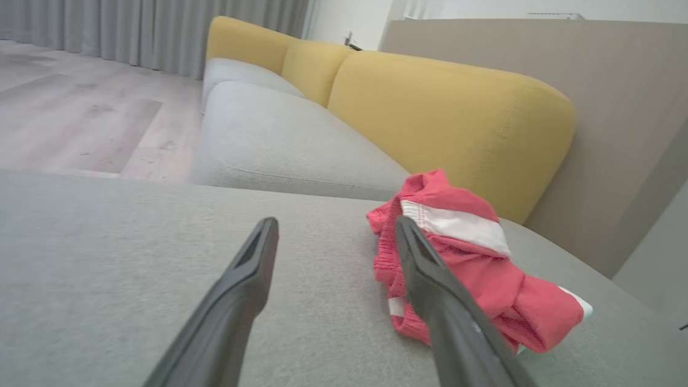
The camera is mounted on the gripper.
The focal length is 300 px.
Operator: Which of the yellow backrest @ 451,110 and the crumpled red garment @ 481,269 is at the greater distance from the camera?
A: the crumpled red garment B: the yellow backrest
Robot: B: the yellow backrest
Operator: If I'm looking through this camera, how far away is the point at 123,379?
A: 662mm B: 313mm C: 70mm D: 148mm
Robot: D: 148mm
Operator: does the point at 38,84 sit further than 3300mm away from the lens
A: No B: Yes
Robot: A: No
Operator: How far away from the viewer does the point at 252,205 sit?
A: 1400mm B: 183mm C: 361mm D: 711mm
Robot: C: 361mm
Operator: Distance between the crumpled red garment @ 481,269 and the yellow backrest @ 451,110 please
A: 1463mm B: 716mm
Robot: B: 716mm
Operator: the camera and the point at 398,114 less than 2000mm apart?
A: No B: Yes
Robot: B: Yes
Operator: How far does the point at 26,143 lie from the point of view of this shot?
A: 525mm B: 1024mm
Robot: B: 1024mm
